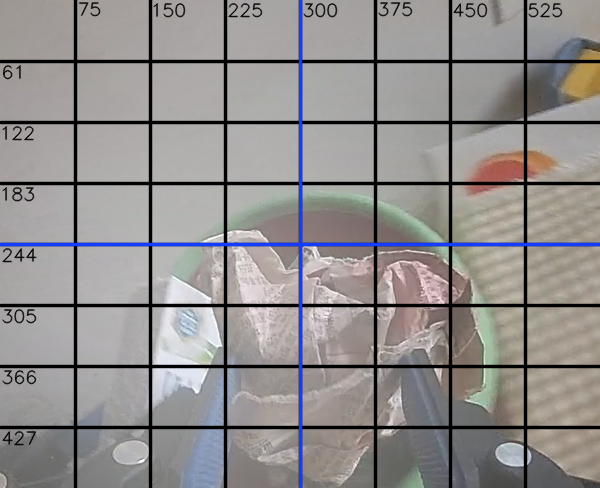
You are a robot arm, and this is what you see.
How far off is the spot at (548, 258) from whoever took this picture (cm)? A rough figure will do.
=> 26
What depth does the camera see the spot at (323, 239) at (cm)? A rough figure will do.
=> 35
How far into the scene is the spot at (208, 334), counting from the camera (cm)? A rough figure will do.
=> 26
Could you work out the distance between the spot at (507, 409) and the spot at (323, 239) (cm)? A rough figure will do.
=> 18
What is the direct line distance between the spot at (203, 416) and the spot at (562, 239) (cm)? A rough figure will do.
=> 26
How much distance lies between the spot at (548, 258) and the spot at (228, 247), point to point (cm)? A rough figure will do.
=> 22
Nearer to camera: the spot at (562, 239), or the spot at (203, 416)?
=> spot at (203, 416)
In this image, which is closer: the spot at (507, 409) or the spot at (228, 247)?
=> spot at (228, 247)
